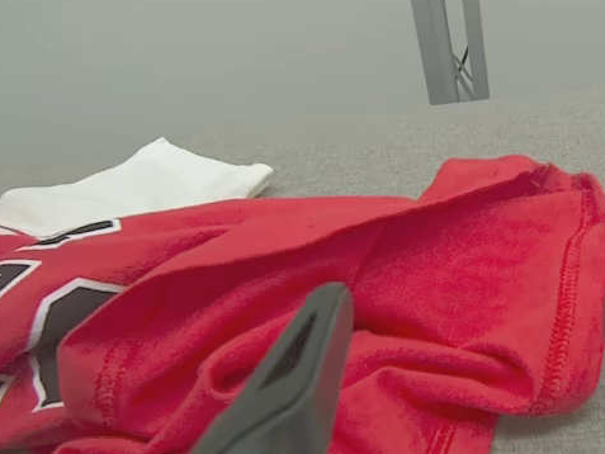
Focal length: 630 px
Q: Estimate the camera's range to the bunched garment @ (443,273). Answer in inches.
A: It's about 8.0 in away.
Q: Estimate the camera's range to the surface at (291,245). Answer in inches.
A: The camera is 7.5 in from the surface at (291,245).
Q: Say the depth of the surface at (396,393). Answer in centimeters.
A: Somewhere near 17.4 cm.
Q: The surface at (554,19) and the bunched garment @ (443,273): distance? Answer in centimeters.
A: roughly 53.7 cm
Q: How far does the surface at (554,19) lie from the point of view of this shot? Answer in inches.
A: It's about 24.9 in away.
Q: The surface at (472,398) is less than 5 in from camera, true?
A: no
